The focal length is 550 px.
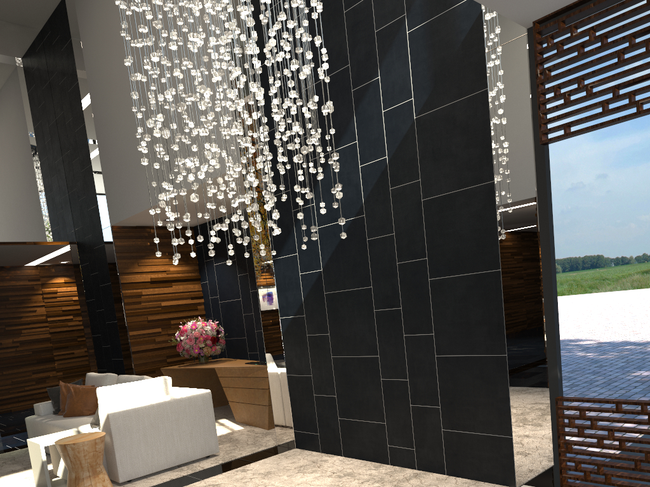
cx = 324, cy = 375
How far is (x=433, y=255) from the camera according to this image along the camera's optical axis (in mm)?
3885

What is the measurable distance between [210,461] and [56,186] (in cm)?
575

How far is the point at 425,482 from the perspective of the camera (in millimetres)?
4029

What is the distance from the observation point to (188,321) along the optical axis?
27.8 ft

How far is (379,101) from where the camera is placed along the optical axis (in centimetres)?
400

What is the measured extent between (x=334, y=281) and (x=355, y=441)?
4.58ft

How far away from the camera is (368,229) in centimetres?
428

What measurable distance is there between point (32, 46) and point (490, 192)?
26.5ft

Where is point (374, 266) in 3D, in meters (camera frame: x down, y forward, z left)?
(-0.86, 4.30, -0.39)

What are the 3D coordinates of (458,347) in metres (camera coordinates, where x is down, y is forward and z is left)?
(-0.19, 3.87, -0.94)

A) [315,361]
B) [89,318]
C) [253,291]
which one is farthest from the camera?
[89,318]

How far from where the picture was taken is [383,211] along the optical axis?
163 inches

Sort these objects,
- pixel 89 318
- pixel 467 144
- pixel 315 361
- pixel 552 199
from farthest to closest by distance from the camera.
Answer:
pixel 89 318, pixel 315 361, pixel 467 144, pixel 552 199

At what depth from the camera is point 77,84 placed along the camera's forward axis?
25.1 ft

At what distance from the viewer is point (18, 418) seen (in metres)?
9.71

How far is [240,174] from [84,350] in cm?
746

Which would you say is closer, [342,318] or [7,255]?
[342,318]

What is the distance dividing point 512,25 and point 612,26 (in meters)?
0.59

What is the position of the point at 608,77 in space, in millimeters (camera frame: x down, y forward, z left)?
(-1528, 2812, -1456)

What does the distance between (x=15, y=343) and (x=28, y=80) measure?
4.83 m

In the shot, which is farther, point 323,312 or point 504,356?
point 323,312

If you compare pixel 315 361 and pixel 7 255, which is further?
pixel 7 255

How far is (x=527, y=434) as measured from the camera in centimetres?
360
